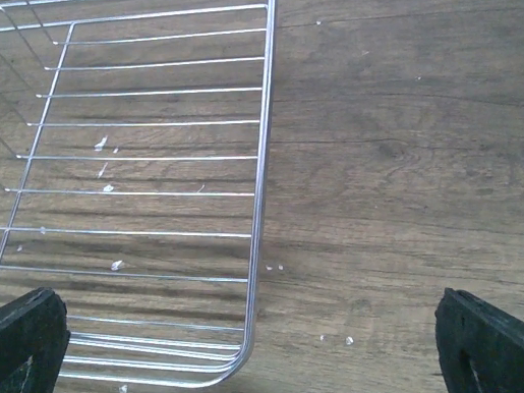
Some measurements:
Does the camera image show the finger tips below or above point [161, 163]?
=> below
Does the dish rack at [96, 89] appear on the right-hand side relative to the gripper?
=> no
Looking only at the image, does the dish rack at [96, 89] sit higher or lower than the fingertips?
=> higher
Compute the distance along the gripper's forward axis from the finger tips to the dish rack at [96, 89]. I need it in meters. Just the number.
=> 0.304
